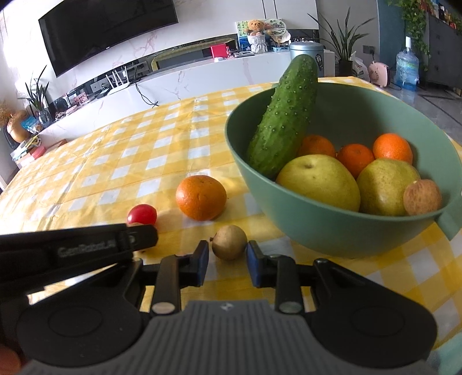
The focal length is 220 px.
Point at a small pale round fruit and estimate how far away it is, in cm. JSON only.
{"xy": [230, 240], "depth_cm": 13.8}
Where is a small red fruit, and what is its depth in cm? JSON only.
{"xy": [141, 214], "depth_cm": 19.1}
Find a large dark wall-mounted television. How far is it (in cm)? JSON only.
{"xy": [95, 34], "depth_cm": 114.6}
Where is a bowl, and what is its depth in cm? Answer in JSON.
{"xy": [348, 113], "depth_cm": 20.9}
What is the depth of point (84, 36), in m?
1.13
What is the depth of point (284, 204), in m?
0.11
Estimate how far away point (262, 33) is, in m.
1.37
